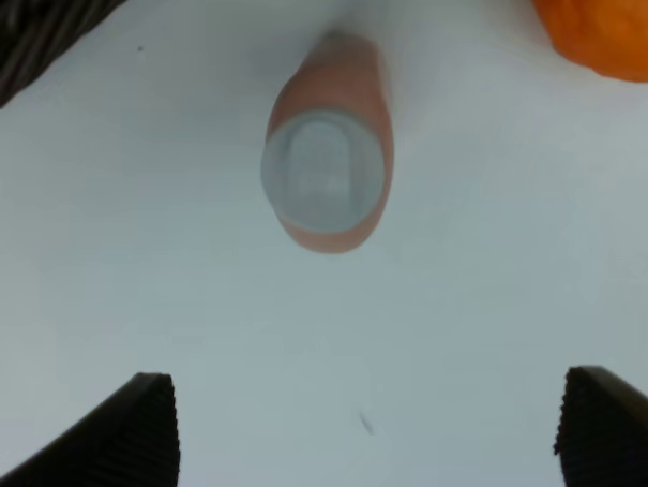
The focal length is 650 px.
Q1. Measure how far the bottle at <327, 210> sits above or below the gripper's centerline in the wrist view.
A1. Up: 11 mm.

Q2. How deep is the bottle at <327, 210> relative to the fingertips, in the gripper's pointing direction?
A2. ~68 mm.

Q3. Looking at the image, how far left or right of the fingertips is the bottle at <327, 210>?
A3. Left: 9 mm.

